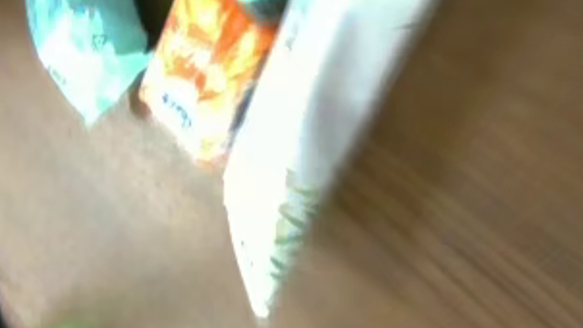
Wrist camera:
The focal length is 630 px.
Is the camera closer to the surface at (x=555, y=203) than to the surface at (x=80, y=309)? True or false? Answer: True.
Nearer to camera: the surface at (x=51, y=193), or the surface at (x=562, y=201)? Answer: The surface at (x=562, y=201).
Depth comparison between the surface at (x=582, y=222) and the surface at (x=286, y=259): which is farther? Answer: The surface at (x=286, y=259).
